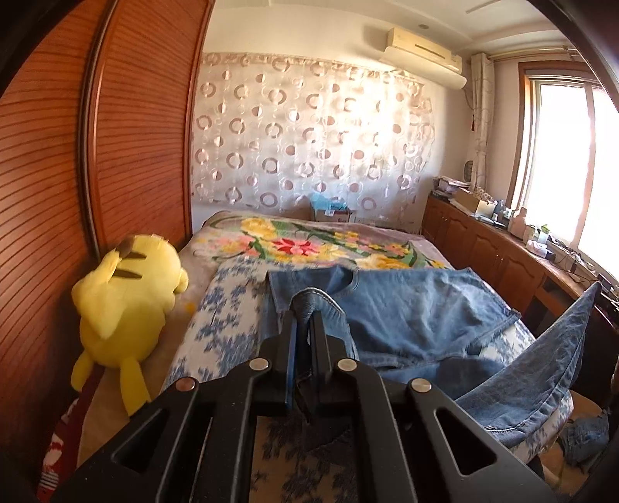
The surface at (421, 123) — depth, in metres? Roughly is fine. Number only.
Answer:
1.7
Quick check: how far is the surface at (382, 307) from the surface at (444, 129), in metres? Roughly is fine. Number only.
Answer:
2.3
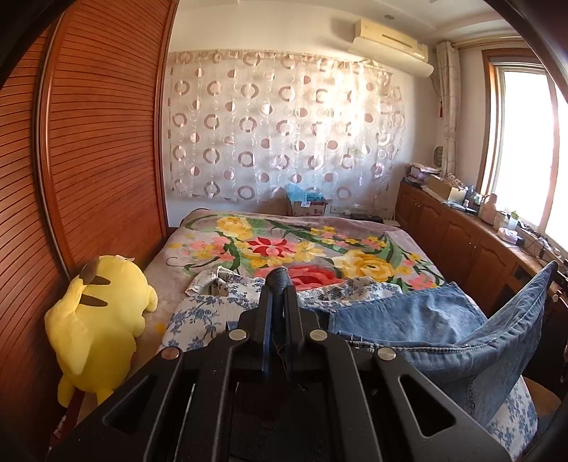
The surface at (188, 191) — depth, in metres? Roughly is fine. Number only.
Answer:
1.9
Quick check: how far is the surface at (399, 155) from the surface at (369, 152), in metres? Roughly is fine. Number only.
Answer:
0.3
